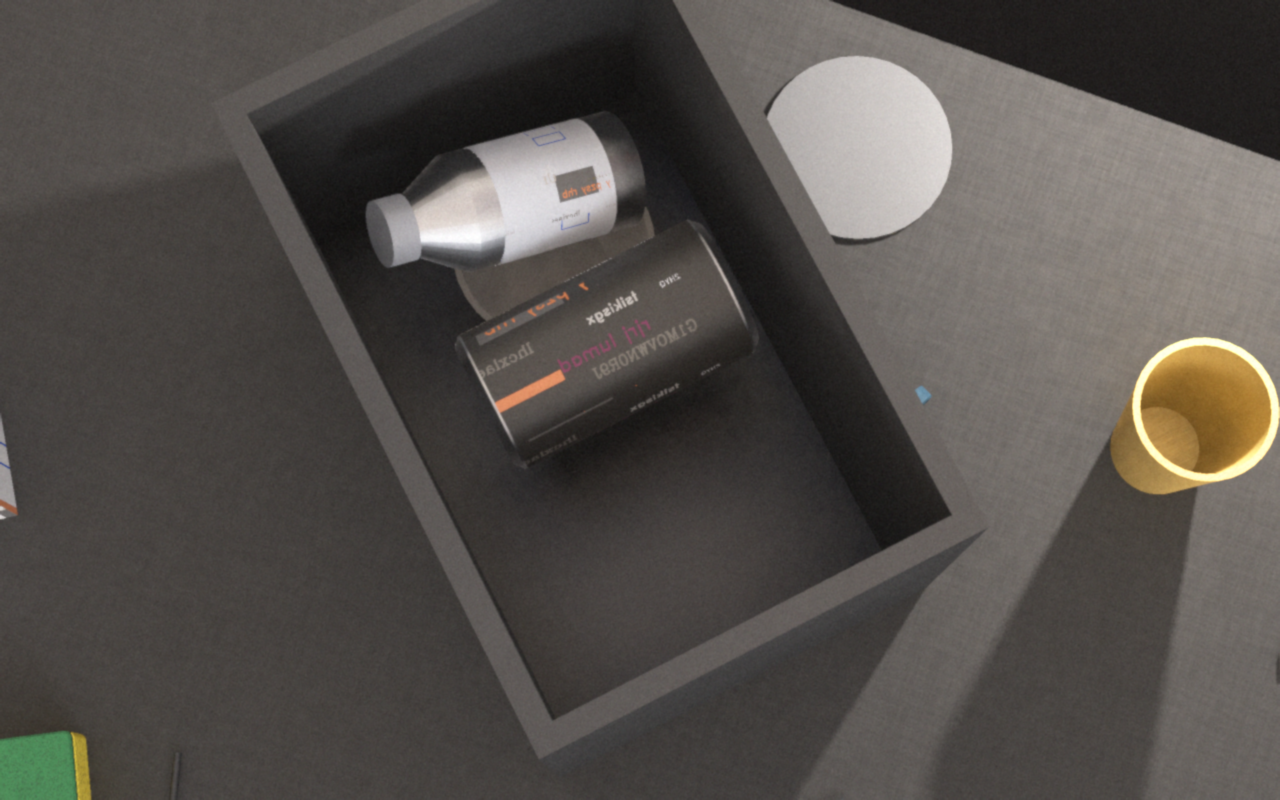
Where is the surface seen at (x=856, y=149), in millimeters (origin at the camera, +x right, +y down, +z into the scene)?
(109, -126, 1193)

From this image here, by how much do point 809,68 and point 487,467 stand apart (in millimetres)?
260

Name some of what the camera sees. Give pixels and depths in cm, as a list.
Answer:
- cup (1195,418): 115.7 cm
- coaster (864,144): 119.4 cm

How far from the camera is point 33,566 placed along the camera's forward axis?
1159mm

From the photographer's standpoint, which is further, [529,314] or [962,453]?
[962,453]

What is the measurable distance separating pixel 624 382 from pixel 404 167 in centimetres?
18.5

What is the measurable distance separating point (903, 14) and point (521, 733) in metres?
0.601

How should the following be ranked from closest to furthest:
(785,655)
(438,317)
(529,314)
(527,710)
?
(527,710), (529,314), (785,655), (438,317)

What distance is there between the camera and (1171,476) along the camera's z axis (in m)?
1.075

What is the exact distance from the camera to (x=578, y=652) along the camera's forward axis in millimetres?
1147

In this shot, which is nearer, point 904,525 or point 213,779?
point 904,525

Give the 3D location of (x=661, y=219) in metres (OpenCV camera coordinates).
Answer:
(0.011, -0.090, 1.188)

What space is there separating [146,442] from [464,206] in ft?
0.805

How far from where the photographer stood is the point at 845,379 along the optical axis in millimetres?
1024

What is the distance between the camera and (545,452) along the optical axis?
1037 millimetres

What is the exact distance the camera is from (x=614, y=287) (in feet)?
3.365

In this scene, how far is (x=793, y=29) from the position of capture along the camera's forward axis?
1.210 m

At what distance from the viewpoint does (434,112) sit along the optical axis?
1.083m
